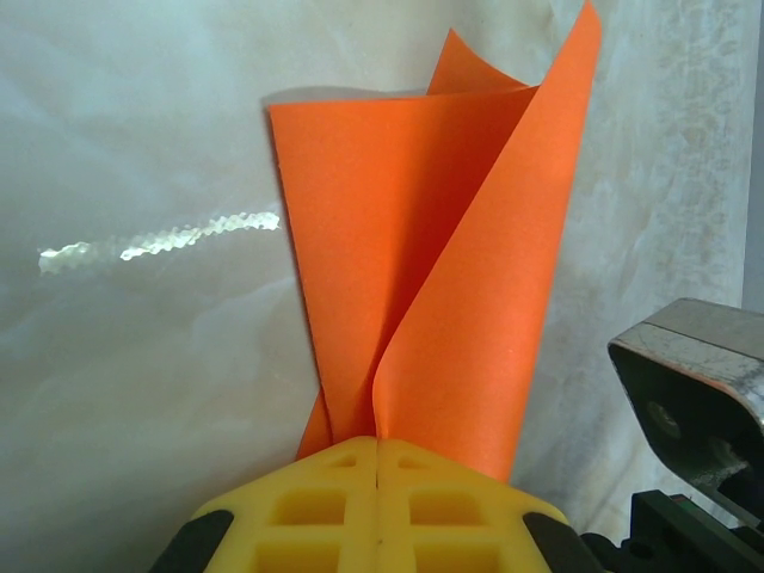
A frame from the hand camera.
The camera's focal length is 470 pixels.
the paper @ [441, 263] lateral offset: 1cm right
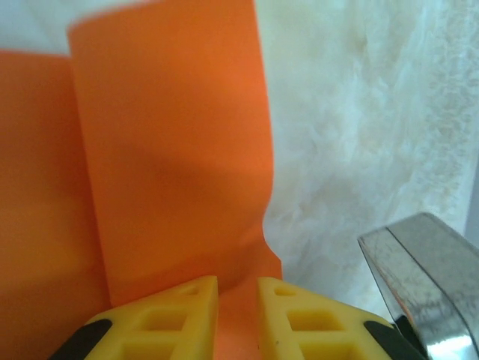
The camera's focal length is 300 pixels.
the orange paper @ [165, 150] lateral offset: 2cm left
